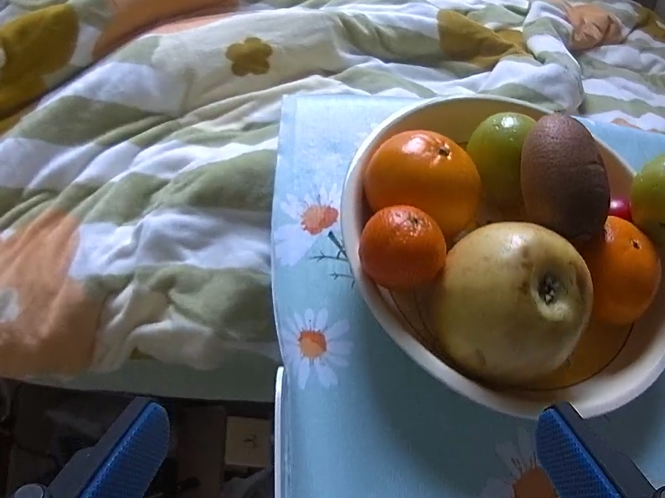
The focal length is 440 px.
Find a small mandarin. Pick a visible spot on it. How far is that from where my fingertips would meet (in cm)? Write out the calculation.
Where the fingertips would meet: pixel (353, 391), depth: about 13.1 cm
Small mandarin: pixel (403, 247), depth: about 17.3 cm
Ahead = object depth - fingertip depth = 17.3 - 13.1 = 4.2 cm
Right of the fingertips: about 2.0 cm
Down from the fingertips: about -4.6 cm
Distance = sqrt(ahead^2 + right^2 + down^2) = sqrt(4.2^2 + 2.0^2 + (-4.6)^2) = 6.5 cm
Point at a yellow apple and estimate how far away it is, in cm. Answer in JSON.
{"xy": [514, 304], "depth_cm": 15.4}
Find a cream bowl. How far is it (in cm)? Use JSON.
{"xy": [650, 369], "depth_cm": 17.5}
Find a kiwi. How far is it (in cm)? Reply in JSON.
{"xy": [564, 176], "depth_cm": 17.4}
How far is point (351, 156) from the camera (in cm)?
26.9
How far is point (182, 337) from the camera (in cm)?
39.4
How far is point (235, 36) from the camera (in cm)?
55.2
